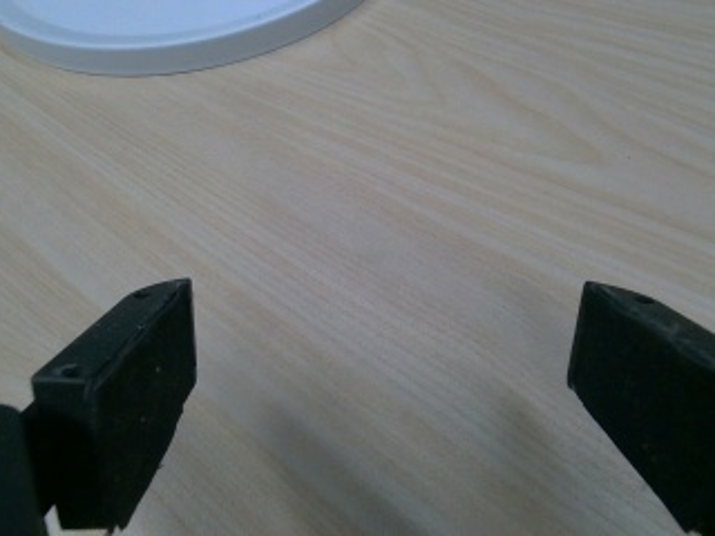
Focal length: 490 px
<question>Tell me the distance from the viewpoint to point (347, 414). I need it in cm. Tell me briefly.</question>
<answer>Somewhere near 11.7 cm.</answer>
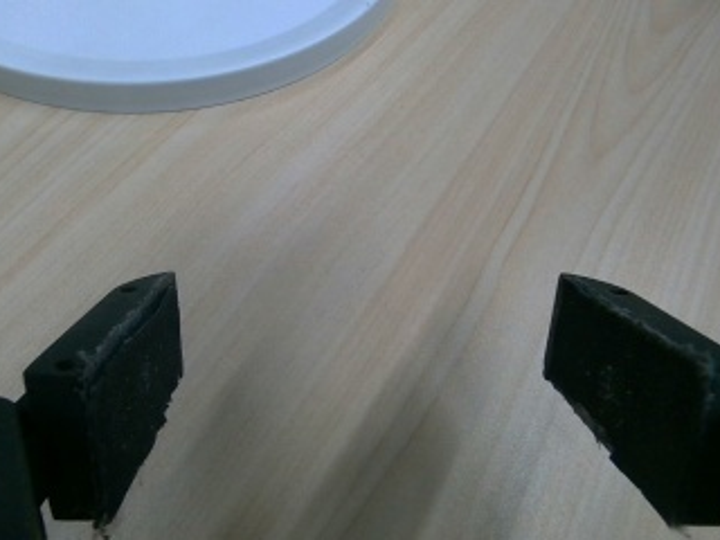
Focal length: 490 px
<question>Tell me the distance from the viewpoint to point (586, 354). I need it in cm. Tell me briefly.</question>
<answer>Somewhere near 8.1 cm.</answer>
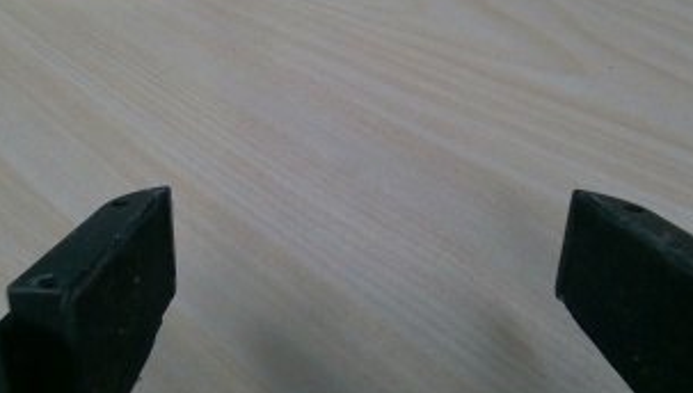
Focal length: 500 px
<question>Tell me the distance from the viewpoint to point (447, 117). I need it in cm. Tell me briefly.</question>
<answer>Somewhere near 15.0 cm.</answer>
